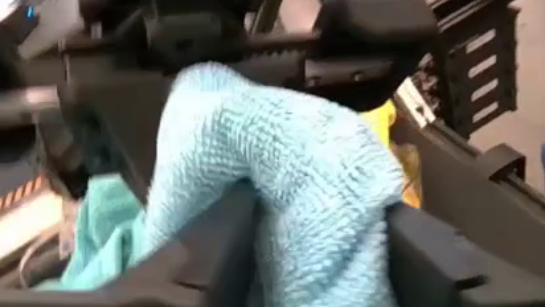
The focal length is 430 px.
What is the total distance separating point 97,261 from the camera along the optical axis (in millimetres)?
341

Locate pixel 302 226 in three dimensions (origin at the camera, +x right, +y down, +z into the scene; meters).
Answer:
(0.006, 0.014, 0.083)

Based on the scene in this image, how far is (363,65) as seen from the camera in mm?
166

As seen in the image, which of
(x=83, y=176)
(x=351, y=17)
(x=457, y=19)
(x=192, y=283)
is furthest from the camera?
(x=457, y=19)

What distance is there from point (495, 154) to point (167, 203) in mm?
395

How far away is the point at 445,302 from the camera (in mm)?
63

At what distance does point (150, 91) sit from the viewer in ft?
0.41

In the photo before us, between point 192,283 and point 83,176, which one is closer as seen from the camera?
point 192,283

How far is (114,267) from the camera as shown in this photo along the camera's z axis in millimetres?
322

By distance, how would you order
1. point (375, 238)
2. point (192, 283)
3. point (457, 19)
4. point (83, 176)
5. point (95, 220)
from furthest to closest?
point (457, 19) → point (83, 176) → point (95, 220) → point (375, 238) → point (192, 283)

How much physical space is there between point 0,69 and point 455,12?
1.909 feet

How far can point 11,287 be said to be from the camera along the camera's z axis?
52.4 cm

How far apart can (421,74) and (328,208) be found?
59.2 centimetres

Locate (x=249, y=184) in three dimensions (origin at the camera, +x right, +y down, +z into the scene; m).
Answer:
(-0.005, 0.007, 0.095)

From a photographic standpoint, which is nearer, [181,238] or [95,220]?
[181,238]

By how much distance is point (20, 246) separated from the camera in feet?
1.89

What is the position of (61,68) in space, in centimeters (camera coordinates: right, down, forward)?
(-7.0, -2.8, 13.9)

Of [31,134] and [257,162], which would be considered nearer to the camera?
[257,162]

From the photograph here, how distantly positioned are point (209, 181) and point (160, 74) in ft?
0.20

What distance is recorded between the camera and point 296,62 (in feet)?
0.52

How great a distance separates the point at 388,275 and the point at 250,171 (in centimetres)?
3.4

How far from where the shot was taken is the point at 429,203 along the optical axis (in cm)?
40.9

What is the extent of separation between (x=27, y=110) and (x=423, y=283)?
0.13 metres
